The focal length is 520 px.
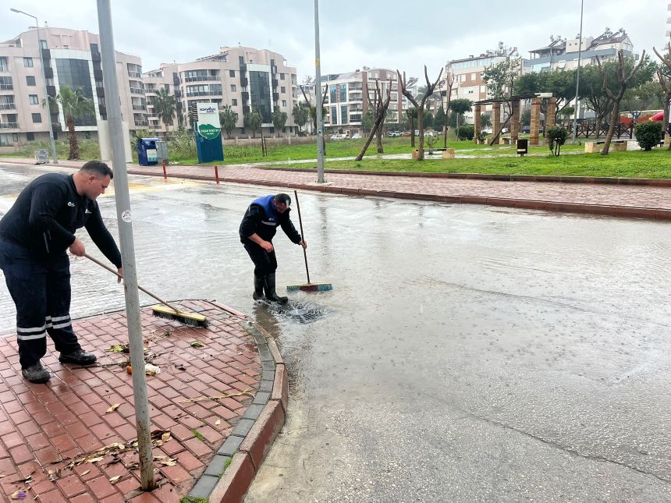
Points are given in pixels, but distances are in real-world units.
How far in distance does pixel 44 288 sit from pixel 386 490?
288 centimetres

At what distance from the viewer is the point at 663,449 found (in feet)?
9.95

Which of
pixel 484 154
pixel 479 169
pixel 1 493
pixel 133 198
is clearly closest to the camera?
pixel 1 493

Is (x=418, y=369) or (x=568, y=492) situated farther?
(x=418, y=369)

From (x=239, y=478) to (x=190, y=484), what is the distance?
0.85ft

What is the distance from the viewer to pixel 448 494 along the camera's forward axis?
2.73 meters

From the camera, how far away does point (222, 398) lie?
11.9ft

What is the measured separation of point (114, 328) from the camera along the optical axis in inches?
199

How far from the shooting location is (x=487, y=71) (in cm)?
6706

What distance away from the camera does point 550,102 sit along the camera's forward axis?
108 feet

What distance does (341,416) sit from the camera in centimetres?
354

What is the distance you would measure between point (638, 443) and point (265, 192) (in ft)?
47.1

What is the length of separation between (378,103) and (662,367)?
24637mm

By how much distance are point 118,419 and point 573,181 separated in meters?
15.1

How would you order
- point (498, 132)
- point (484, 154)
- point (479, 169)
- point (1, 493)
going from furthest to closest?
point (498, 132)
point (484, 154)
point (479, 169)
point (1, 493)

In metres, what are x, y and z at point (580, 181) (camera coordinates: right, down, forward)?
(7.25, -2.08, 15.31)

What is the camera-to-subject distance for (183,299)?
20.0ft

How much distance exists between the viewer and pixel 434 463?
2.99 metres

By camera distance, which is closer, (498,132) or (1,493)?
(1,493)

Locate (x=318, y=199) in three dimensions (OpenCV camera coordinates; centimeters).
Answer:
(-48, -151, 1491)

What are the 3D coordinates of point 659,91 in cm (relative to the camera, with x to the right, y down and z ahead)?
(3381, -1668, 5391)

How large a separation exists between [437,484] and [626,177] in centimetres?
1469
